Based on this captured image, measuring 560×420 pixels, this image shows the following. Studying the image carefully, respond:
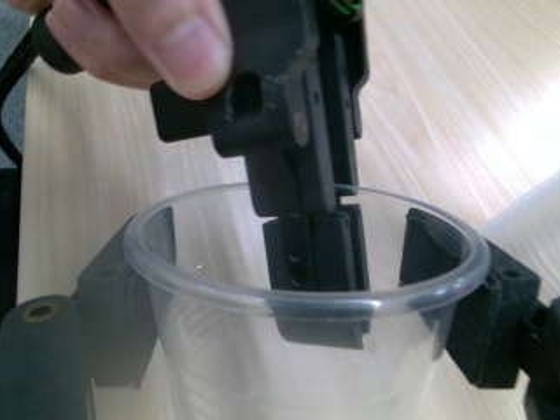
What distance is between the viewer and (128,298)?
7.3 centimetres

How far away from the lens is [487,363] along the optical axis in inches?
3.15

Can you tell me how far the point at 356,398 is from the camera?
0.07 m

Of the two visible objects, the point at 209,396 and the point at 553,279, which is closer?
the point at 209,396

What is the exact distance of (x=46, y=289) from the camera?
0.525 ft

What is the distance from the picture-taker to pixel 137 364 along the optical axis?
0.08 m

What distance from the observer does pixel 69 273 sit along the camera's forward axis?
16.6 centimetres

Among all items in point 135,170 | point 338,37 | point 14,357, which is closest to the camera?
point 14,357

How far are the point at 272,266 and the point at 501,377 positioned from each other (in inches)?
2.13

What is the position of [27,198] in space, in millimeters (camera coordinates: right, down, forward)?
(-126, -6, 180)

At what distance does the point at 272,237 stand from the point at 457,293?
1.89 inches

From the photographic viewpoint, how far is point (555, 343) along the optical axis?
0.219ft

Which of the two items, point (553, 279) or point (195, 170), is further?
point (195, 170)

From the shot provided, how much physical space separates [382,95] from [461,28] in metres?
0.16

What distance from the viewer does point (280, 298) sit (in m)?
0.06

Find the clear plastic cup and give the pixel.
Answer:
(307, 349)

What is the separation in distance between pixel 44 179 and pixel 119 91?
0.08 metres

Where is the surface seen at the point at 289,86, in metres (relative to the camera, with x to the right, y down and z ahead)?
(0.002, -0.027, 0.084)
